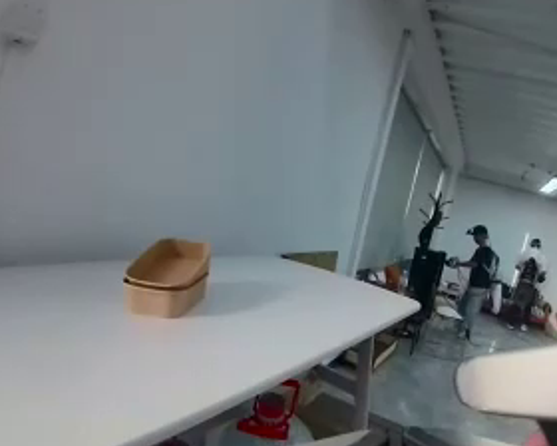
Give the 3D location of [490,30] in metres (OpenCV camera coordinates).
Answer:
(1.366, -1.491, 1.700)

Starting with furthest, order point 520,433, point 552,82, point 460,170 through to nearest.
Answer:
point 460,170 > point 552,82 > point 520,433

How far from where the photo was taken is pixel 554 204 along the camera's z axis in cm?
359.3

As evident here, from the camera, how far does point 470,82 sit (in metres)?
2.473

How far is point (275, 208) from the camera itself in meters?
1.338

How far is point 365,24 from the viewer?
155.1 centimetres

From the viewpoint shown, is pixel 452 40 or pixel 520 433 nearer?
pixel 520 433

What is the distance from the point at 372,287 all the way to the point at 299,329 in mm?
438

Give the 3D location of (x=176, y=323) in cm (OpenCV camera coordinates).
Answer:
(-16.0, 14.4, 45.2)

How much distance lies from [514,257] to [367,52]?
14.105 feet

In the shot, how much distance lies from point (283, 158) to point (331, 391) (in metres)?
1.454

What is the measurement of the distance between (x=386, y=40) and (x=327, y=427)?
2364mm

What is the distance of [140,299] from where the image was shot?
1.515 ft

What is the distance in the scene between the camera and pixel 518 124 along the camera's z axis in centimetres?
270.4

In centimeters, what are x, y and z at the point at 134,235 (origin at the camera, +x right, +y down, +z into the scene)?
(-40.4, 2.6, 86.9)

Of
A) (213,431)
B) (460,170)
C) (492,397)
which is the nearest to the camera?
(492,397)

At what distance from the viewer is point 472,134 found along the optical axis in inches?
141.88

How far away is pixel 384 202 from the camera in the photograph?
282.2cm

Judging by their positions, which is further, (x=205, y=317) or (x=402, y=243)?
(x=402, y=243)

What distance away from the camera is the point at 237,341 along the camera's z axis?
415 mm

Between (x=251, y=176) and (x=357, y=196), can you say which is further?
(x=357, y=196)

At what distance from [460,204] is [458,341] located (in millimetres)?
2533

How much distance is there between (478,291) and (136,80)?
138.83 inches
